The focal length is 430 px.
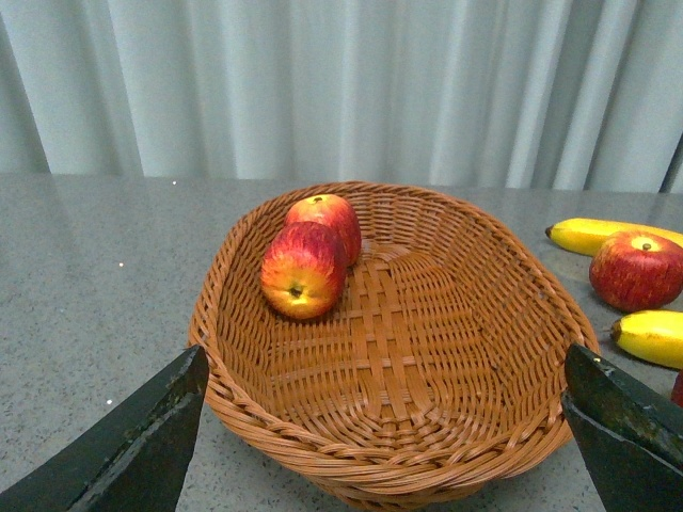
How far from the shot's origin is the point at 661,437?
71 millimetres

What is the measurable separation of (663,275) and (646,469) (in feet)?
1.122

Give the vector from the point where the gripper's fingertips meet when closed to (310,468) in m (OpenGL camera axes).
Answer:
(-0.021, -0.062, -0.070)

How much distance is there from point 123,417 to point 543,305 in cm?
27.3

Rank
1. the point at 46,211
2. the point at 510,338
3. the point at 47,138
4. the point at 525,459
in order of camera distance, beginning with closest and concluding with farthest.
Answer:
the point at 525,459 → the point at 510,338 → the point at 46,211 → the point at 47,138

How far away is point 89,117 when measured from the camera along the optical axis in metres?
0.659

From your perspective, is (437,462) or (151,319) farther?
(151,319)

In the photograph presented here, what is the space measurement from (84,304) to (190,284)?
9.1 centimetres

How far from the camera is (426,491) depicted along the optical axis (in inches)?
6.80

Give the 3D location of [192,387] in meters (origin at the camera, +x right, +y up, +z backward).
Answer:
(-0.031, -0.027, -0.090)

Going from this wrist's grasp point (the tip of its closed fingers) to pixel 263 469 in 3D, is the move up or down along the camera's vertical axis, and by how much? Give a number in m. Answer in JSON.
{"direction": "down", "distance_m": 0.097}

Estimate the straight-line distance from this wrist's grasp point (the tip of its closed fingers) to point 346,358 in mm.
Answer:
207

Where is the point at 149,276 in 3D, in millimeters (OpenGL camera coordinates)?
(-188, -14, -416)

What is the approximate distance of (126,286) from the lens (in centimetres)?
40.1

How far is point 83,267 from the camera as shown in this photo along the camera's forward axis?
16.88 inches

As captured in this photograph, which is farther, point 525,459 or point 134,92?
point 134,92

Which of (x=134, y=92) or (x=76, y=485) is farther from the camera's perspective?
(x=134, y=92)

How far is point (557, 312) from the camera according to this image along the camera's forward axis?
269 millimetres

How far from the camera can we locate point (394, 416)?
259mm

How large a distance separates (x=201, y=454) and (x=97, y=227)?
0.371 m

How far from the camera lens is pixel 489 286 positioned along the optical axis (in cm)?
34.7

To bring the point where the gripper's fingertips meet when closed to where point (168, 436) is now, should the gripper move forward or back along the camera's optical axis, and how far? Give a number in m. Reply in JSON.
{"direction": "back", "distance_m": 0.022}

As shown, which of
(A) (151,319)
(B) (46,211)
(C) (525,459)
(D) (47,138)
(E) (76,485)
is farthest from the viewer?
(D) (47,138)

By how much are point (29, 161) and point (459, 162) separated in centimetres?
69.5

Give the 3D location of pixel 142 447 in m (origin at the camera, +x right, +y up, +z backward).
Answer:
(-0.034, -0.031, -0.072)

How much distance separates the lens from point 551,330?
0.873ft

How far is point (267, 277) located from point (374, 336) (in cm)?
9.2
